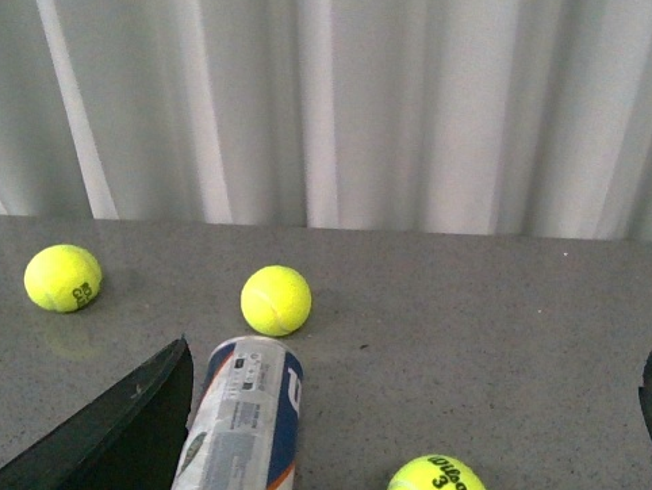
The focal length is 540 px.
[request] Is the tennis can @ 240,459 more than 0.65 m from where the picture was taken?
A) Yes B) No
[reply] B
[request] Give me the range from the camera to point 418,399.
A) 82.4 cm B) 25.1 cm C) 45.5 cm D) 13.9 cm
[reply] C
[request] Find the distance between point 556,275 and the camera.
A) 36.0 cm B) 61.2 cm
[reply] B
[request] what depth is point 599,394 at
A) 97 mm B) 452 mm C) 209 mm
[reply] B
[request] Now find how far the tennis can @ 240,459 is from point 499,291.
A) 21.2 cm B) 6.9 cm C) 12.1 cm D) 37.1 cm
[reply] D
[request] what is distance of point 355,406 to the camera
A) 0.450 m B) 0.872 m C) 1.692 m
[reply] A
